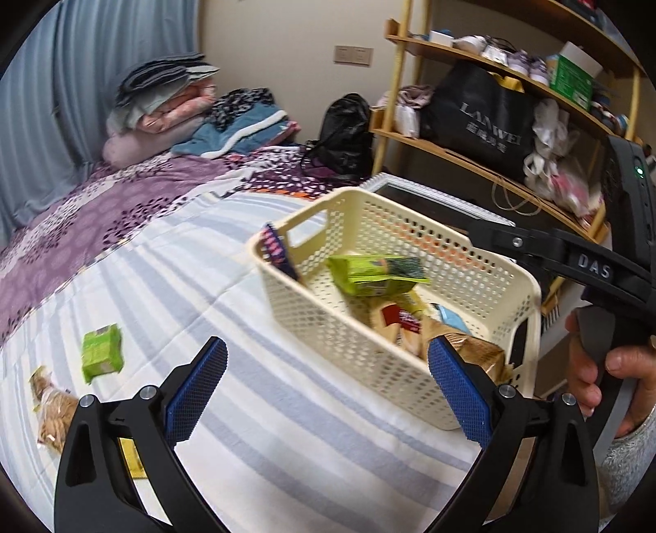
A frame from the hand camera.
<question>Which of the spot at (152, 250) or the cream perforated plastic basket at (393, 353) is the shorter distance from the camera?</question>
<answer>the cream perforated plastic basket at (393, 353)</answer>
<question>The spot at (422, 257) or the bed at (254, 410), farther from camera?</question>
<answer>the spot at (422, 257)</answer>
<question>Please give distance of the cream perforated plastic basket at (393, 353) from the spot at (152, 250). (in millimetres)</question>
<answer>466 mm</answer>
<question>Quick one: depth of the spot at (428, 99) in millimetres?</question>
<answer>578 mm</answer>
